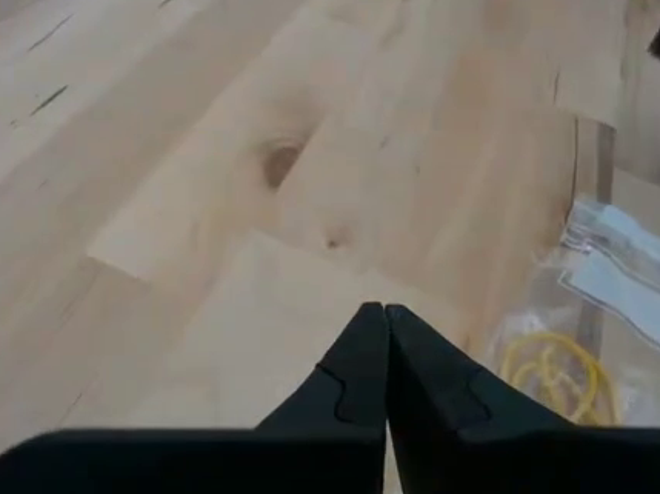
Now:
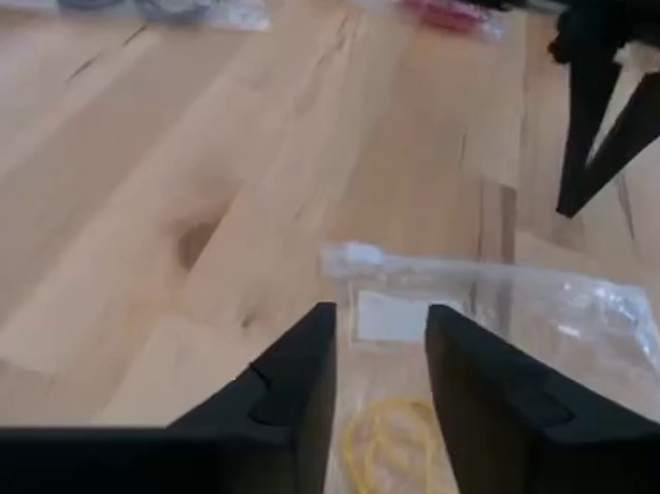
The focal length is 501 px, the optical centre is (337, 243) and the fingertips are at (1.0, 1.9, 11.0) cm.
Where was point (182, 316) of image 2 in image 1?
[268, 234]
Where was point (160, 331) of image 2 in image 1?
[249, 246]
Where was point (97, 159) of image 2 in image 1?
[185, 83]
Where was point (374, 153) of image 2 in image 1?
[462, 85]
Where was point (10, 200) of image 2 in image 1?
[105, 119]
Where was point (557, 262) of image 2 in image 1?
[659, 201]
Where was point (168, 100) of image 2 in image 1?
[252, 30]
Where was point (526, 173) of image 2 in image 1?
[627, 111]
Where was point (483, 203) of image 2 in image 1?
[578, 140]
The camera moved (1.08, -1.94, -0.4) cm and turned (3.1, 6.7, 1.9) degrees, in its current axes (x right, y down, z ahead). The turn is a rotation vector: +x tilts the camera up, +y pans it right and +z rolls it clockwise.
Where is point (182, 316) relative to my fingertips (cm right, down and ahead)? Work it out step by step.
In image 1: (268, 234)
Lens distortion: small
Corrected for the turn = (268, 234) rotated by (-3.1, -6.7, -1.9) degrees = (207, 265)
Disparity in y = 265 - 316 = -51 px
Pixels from centre = 265 - 243 = 22 px
Depth = (focal length * move down - pixels from centre * move ahead) / disparity = (501 * (-1.94) - 22 * (-0.4)) / (-51) = (-971.94 - (-8.8)) / (-51) = -963.14 / (-51) = 18.9 cm
Right of the camera = (x - centre x) * depth / focal length = (182 - 337) * 18.9 / 501 = -5.8 cm
Down from the camera = (y - centre y) * depth / focal length = (316 - 243) * 18.9 / 501 = 2.8 cm
From the fingertips = (right, down, depth) - fingertips = (-5.8, 2.8, 18.9) - (1.0, 1.9, 11.0) = (-6.8, 0.9, 7.9) cm
Would the fingertips close on that exact spot? no
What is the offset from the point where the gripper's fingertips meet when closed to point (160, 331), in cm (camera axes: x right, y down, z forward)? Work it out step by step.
In image 1: (249, 246)
Lens distortion: small
Corrected for the turn = (249, 246) rotated by (-3.1, -6.7, -1.9) degrees = (187, 278)
Disparity in y = 278 - 331 = -53 px
Pixels from centre = 278 - 243 = 35 px
Depth = (focal length * move down - pixels from centre * move ahead) / disparity = (501 * (-1.94) - 35 * (-0.4)) / (-53) = (-971.94 - (-14)) / (-53) = -957.94 / (-53) = 18.1 cm
Right of the camera = (x - centre x) * depth / focal length = (160 - 337) * 18.1 / 501 = -6.4 cm
Down from the camera = (y - centre y) * depth / focal length = (331 - 243) * 18.1 / 501 = 3.2 cm
From the fingertips = (right, down, depth) - fingertips = (-6.4, 3.2, 18.1) - (1.0, 1.9, 11.0) = (-7.4, 1.3, 7.1) cm
Would the fingertips close on that exact spot? no
